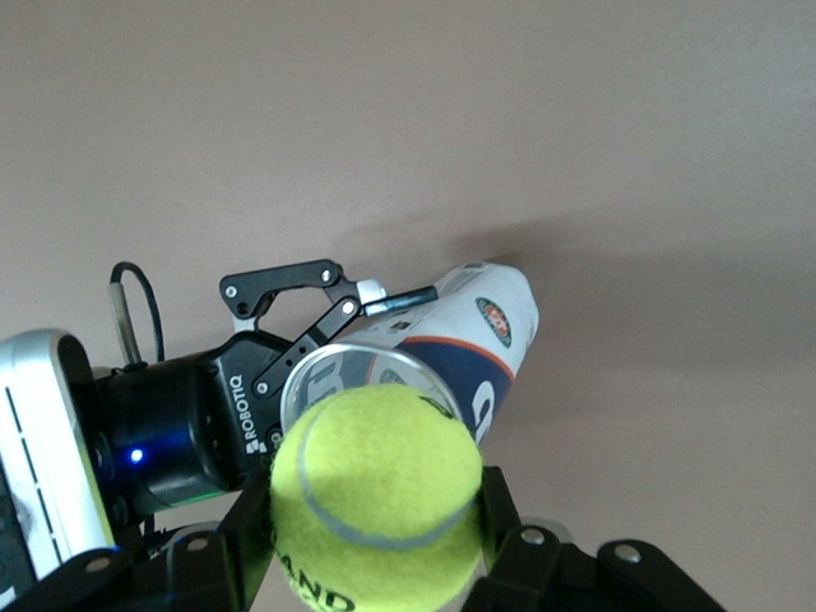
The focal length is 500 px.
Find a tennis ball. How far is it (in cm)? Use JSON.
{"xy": [378, 468], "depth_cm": 12.7}
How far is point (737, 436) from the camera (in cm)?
32.8
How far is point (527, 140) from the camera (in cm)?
33.2
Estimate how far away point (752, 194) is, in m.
0.291
